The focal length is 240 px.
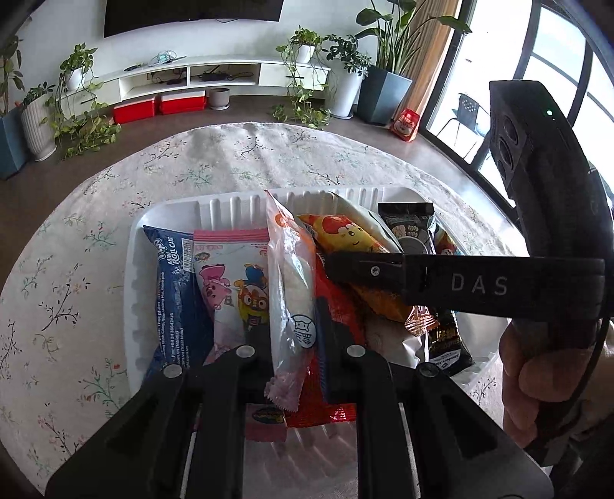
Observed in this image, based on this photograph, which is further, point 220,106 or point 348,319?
point 220,106

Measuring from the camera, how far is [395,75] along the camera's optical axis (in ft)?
4.864

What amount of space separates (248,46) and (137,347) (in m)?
2.106

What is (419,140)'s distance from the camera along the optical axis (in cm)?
201.9

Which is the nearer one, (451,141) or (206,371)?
(206,371)

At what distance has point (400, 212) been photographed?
18.5 centimetres

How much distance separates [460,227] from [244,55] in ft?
6.270

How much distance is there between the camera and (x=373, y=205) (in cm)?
23.2

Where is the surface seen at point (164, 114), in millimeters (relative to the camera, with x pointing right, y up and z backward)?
(-1014, 990, -1376)

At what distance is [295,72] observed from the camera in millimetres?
1373

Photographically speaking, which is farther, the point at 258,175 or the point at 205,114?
the point at 205,114

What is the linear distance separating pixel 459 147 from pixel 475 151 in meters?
0.232

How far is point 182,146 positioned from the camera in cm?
26.6

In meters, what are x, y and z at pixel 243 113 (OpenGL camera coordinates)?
(-0.408, 0.972, -1.514)

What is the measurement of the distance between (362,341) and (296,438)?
0.229ft

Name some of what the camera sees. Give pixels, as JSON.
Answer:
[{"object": "clear bun packet", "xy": [290, 292]}]

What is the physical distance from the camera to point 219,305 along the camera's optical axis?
10.6cm

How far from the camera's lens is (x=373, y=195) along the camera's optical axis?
22.8cm
